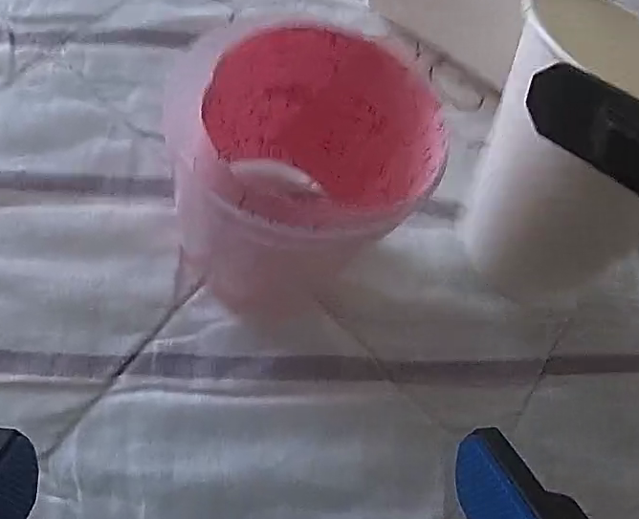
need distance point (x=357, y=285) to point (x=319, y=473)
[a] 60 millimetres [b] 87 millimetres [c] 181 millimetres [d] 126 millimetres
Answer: [a] 60 millimetres
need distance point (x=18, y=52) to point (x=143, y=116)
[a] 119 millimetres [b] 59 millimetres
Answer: [b] 59 millimetres
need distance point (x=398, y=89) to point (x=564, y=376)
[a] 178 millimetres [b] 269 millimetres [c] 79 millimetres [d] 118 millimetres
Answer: [d] 118 millimetres
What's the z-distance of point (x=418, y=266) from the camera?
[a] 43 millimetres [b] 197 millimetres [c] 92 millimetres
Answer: [b] 197 millimetres
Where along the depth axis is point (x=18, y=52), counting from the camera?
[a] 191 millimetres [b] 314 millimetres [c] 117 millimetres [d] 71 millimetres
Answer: [a] 191 millimetres
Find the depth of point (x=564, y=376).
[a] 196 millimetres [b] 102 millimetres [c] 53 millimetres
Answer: [a] 196 millimetres
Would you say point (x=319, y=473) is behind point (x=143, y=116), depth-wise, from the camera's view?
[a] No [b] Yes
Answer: [a] No
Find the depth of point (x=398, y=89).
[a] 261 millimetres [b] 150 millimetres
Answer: [b] 150 millimetres
